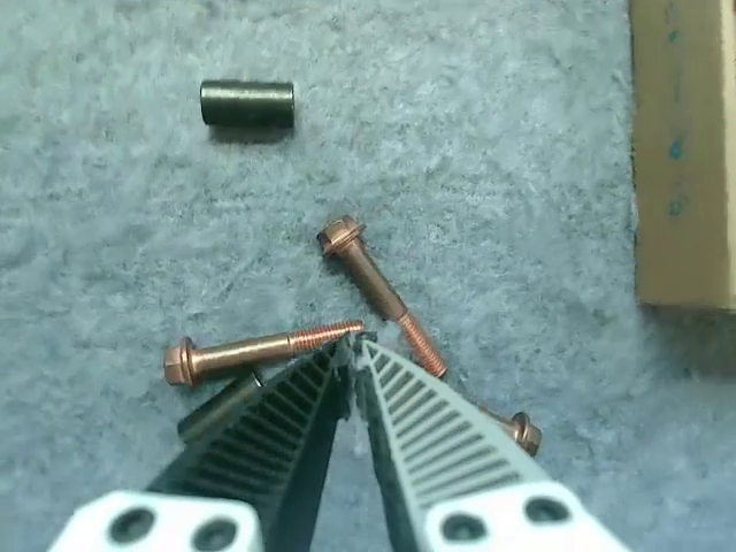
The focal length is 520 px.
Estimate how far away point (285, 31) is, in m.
0.224
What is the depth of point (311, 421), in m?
0.103
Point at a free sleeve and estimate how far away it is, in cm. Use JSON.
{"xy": [247, 104], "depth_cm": 20.2}
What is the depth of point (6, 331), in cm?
19.5
